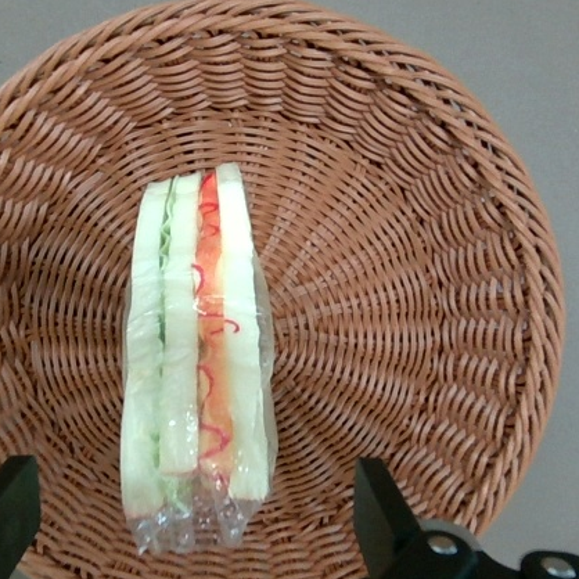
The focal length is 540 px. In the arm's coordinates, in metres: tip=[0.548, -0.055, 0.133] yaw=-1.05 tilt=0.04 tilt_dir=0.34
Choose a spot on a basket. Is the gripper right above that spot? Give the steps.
Basket: at (405, 241)
Where the gripper would land: (201, 459)
Gap right in the picture ≈ 0.098 m
Gap up in the picture ≈ 0.064 m
Picture right, in the arm's axes = (cos(yaw), sin(yaw)) = (cos(-1.05), sin(-1.05)) = (0.498, -0.867)
Picture up, in the arm's axes = (-sin(yaw), cos(yaw)) = (0.867, 0.498)
Move = gap right × picture right + gap up × picture up = 0.098 × (0.498, -0.867) + 0.064 × (0.867, 0.498) = (0.104, -0.053) m
New position = tip + move = (0.548, -0.055) + (0.104, -0.053) = (0.652, -0.108) m
Length of the move = √(0.104² + (-0.053)²) = 0.117 m
Lined up (within 0.02 m)? 0.117 ≥ 0.02, so no
